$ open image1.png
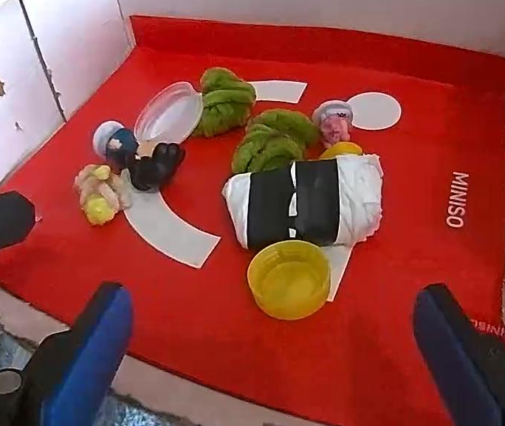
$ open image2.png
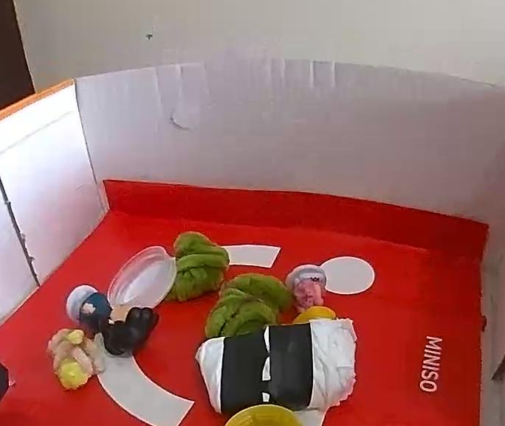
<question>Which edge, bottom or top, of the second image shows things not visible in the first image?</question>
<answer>top</answer>
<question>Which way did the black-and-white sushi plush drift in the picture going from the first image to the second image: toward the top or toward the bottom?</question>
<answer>toward the bottom</answer>
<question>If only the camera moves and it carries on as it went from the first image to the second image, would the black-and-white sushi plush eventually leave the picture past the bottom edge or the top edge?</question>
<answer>the bottom edge</answer>
